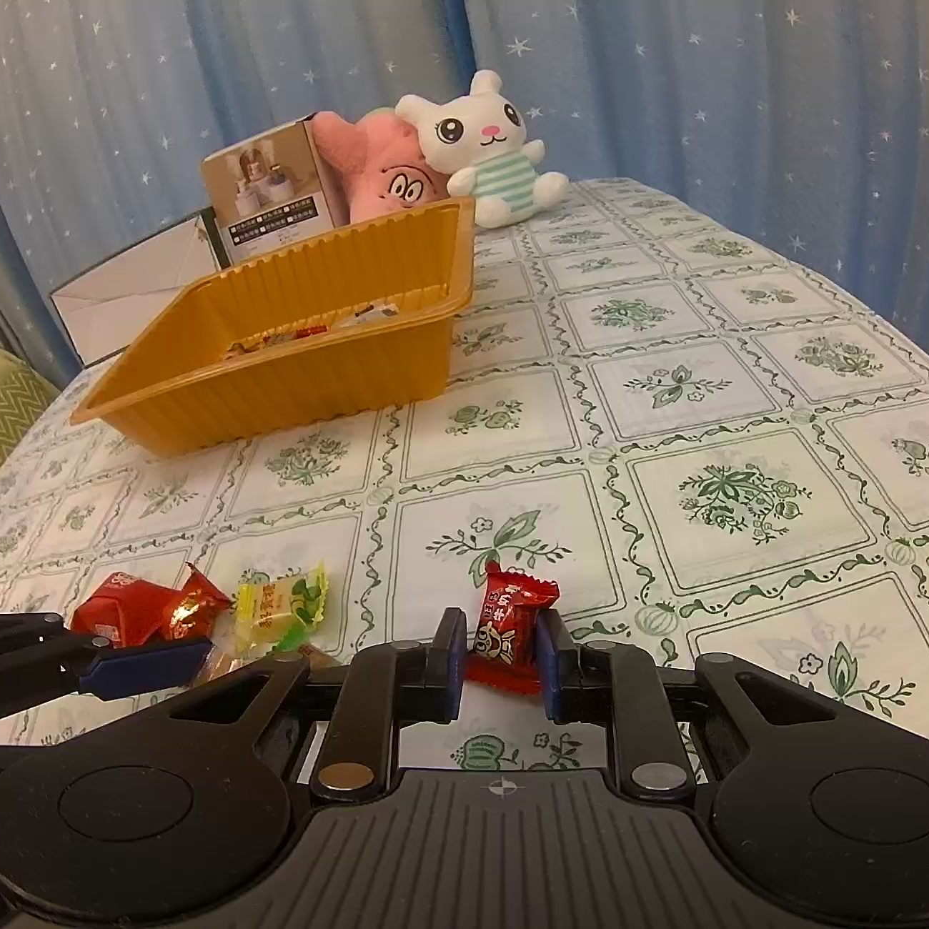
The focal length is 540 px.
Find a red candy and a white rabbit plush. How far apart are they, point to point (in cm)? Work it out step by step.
Red candy: pixel (501, 659), depth ≈ 13.4 cm
White rabbit plush: pixel (473, 136), depth ≈ 45.5 cm
Difference across the image ≈ 40.7 cm
Depth difference = 45.5 - 13.4 = 32.1 cm
Total distance = √(difference across the image² + depth difference²) = √(40.7² + 32.1²) = 51.8 cm
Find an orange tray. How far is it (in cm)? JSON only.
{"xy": [171, 394], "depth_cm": 26.5}
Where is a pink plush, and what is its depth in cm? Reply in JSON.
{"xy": [378, 159], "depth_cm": 49.5}
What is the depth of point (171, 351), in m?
0.36
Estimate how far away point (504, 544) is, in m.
0.21
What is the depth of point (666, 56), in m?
0.55
